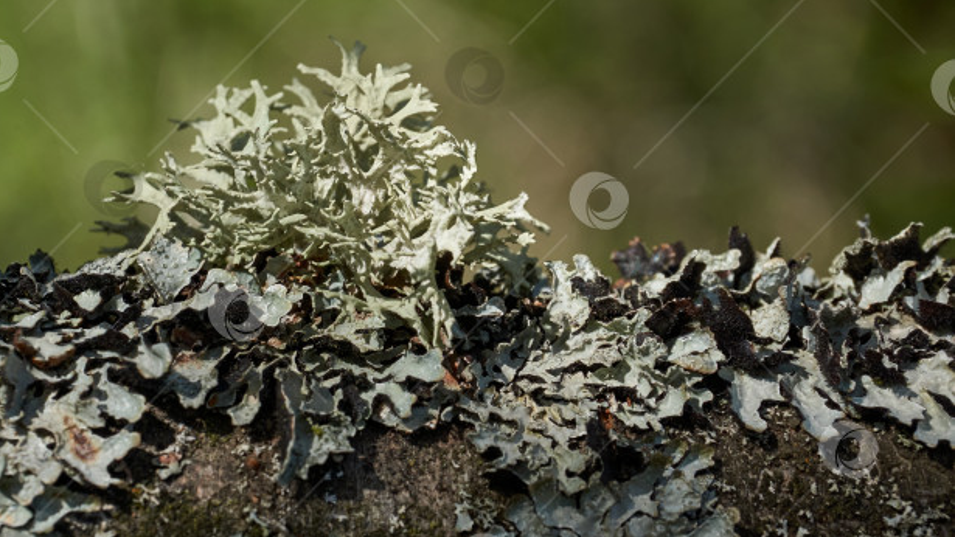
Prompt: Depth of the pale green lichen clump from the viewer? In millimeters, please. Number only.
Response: 151

